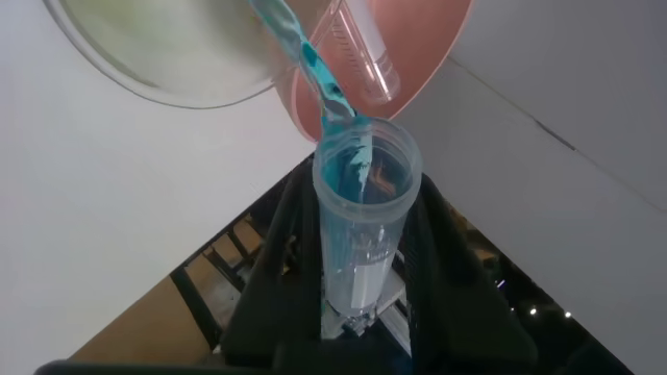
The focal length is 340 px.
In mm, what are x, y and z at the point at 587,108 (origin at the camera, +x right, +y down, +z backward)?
(226, -73, -295)

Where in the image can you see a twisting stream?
(307, 57)

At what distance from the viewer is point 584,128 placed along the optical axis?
31.2cm

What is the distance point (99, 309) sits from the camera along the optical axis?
33.6cm

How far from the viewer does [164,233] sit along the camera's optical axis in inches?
12.46

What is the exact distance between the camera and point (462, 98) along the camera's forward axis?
0.437 m

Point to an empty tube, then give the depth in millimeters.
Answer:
[365, 47], 236 millimeters

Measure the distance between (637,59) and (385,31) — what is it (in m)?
0.177

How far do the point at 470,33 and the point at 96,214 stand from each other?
1.230 feet

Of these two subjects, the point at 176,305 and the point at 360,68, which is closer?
the point at 360,68

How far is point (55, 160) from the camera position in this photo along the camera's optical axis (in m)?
0.195

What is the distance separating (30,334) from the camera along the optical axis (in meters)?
0.294

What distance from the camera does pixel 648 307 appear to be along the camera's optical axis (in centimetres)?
40.1

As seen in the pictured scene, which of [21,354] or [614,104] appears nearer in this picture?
[614,104]

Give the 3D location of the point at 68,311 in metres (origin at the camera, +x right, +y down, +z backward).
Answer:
(-0.240, 0.110, -0.305)

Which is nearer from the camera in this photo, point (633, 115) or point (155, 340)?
point (633, 115)

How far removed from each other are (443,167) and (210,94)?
46.7 centimetres

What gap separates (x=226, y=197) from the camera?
0.342m

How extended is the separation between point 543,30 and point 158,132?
30.9cm
